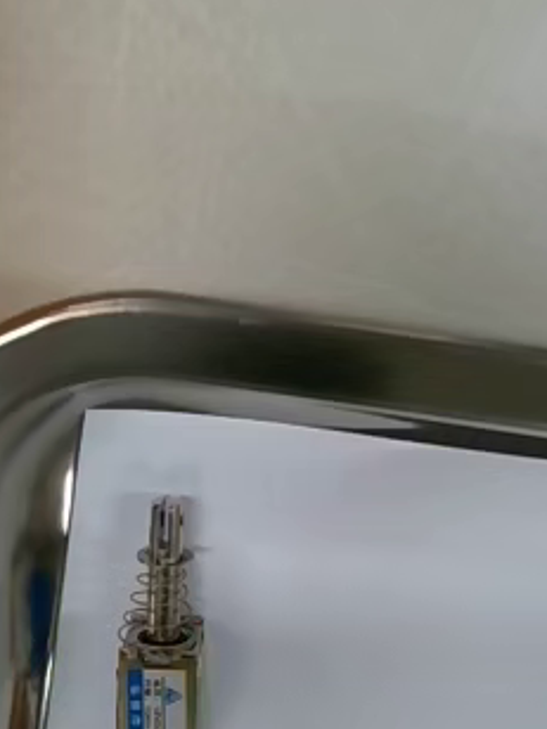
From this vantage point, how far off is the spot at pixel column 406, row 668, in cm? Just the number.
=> 17.4
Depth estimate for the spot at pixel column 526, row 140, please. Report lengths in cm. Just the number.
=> 15.3
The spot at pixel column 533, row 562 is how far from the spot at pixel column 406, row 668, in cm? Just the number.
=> 3.1
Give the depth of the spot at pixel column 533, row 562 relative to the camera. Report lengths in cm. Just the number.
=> 17.2
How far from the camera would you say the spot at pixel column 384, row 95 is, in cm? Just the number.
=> 14.8
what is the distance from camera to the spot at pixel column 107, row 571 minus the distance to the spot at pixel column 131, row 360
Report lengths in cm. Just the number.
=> 3.7
